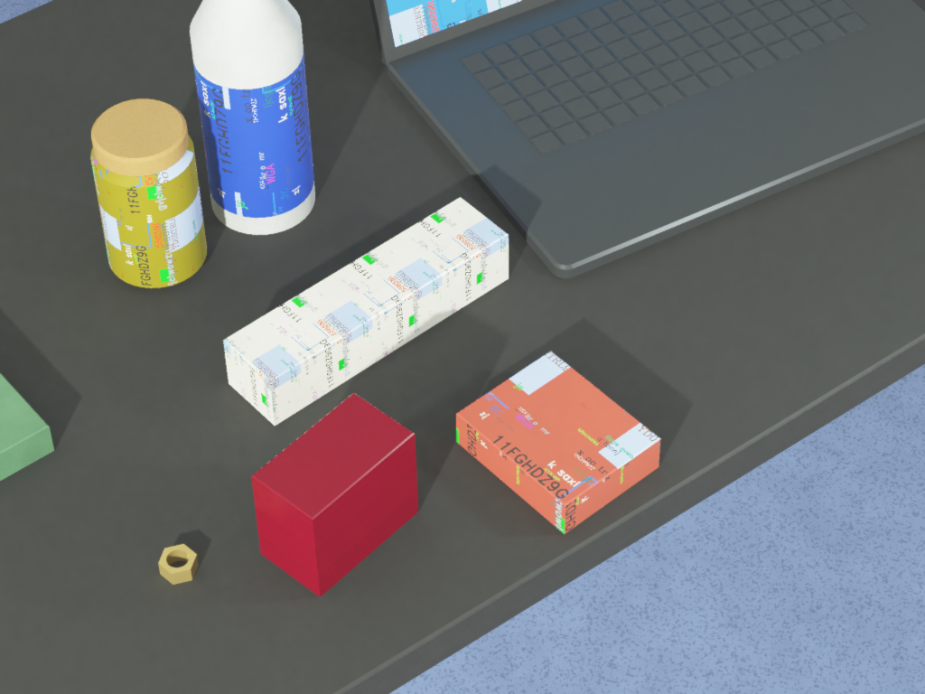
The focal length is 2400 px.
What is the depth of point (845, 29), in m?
1.668
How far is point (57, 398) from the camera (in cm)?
146.0
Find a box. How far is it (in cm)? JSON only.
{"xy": [366, 310], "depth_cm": 145.0}
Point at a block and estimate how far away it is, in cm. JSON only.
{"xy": [336, 493], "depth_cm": 131.3}
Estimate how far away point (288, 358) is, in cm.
142.4
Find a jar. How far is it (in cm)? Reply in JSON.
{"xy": [148, 193], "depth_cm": 145.6}
